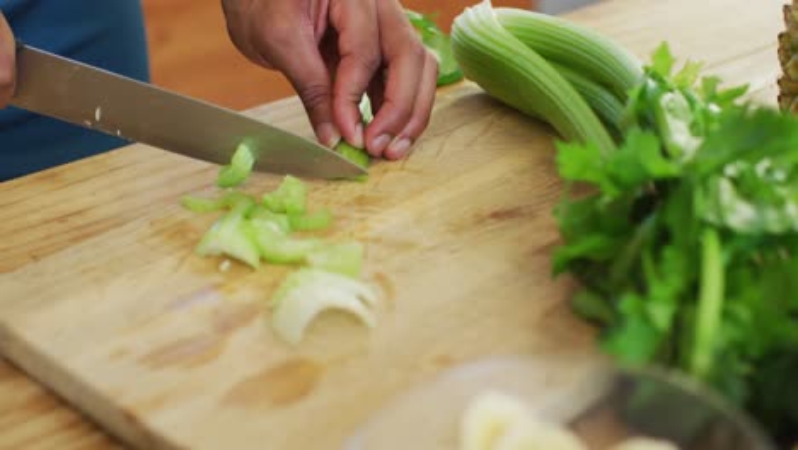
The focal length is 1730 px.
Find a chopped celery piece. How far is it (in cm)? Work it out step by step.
Location: (318, 300)
Endpoints: (273, 311), (374, 292)
Size in the image = √((374 - 273)² + (311 - 292)²) = 103 px
True size ≈ 4.8 cm
Distance = focal length · true size / size in the image = 1730 · 4.8 / 103 = 80.6 cm
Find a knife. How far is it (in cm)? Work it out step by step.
Location: (164, 118)
Endpoints: (17, 74), (362, 173)
Size in the image = √((362 - 17)² + (173 - 74)²) = 359 px
True size ≈ 19.3 cm
Distance = focal length · true size / size in the image = 1730 · 19.3 / 359 = 93.0 cm
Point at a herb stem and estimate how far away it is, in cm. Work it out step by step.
Location: (708, 302)
Endpoints: (701, 377), (713, 229)
Size in the image = √((713 - 701)² + (377 - 229)²) = 148 px
True size ≈ 6.2 cm
Distance = focal length · true size / size in the image = 1730 · 6.2 / 148 = 72.5 cm
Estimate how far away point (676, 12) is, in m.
1.248
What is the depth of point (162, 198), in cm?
96.5
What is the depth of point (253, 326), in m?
0.815
